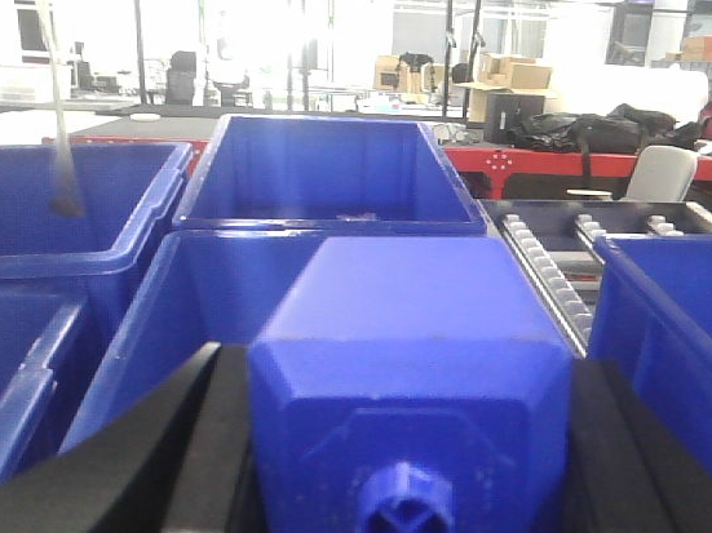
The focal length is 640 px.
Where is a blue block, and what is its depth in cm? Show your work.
Pixel: (411, 362)
Opposite edges: (253, 417), (566, 417)
Size in pixels = 566 - 253 = 313 px
Real size ≈ 4.2 cm
Distance from the camera = focal length · real size / size in pixels = 640 · 4.2 / 313 = 8.6 cm
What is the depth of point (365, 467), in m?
0.080
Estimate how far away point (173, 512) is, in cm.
7.9
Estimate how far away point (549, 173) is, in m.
2.571
